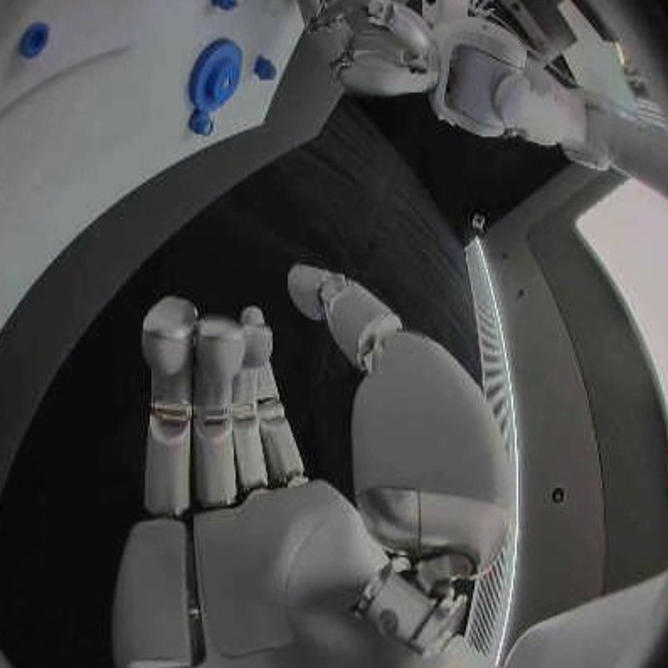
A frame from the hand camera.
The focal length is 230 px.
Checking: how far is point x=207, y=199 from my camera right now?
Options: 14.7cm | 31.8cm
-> 31.8cm
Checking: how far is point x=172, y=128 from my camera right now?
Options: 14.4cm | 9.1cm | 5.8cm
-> 14.4cm
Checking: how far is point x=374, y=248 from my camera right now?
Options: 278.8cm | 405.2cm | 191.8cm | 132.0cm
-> 132.0cm
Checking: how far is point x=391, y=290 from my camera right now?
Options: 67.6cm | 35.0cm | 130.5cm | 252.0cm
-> 130.5cm
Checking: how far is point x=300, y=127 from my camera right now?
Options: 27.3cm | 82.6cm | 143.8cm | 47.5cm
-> 47.5cm
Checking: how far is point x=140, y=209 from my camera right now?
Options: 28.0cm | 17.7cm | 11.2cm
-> 17.7cm
